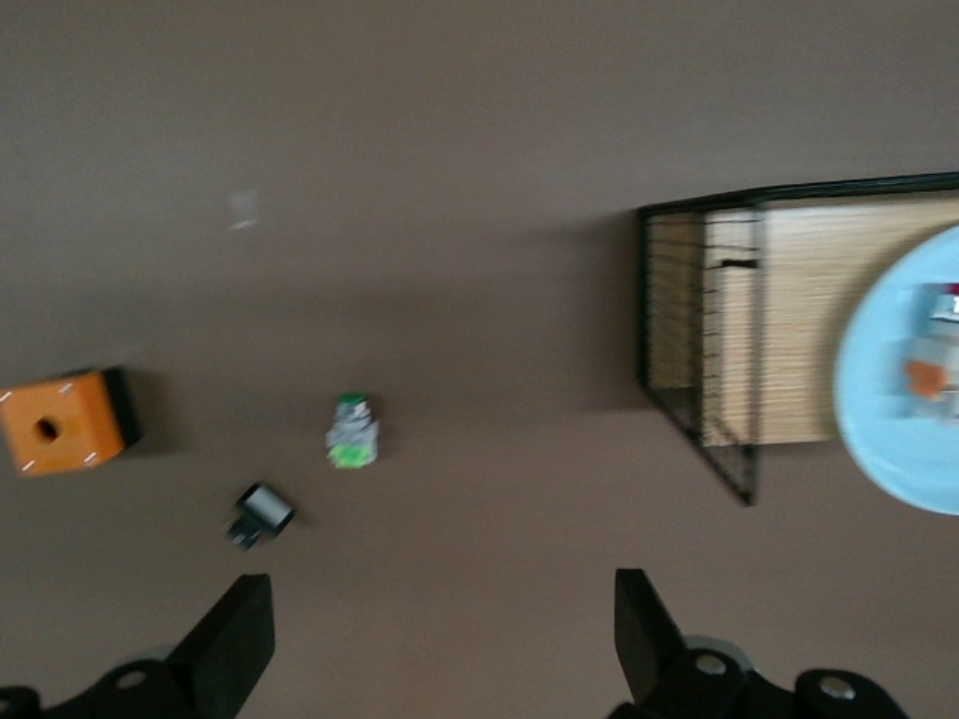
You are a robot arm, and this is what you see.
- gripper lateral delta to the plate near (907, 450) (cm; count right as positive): +27.9
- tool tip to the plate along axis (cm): 20.2
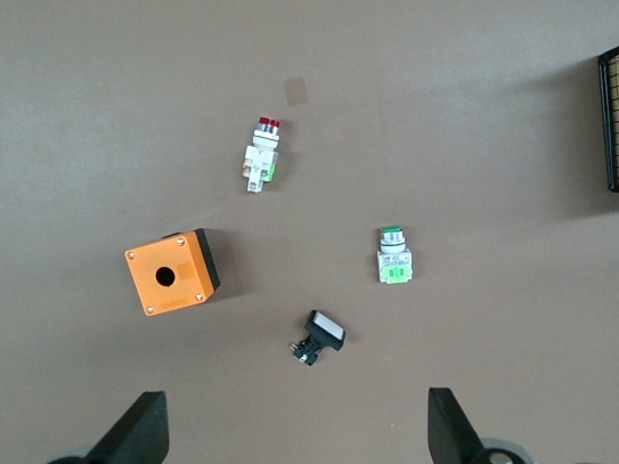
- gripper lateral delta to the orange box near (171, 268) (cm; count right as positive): -15.7
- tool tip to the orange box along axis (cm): 30.6
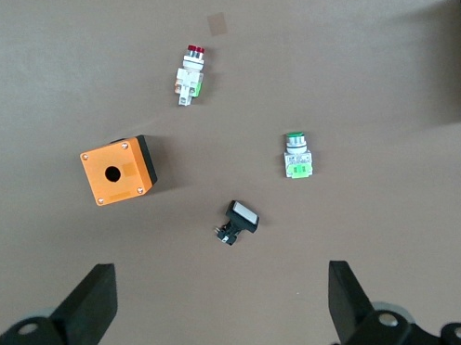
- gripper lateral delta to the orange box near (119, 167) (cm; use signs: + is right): -15.9
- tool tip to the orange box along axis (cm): 31.1
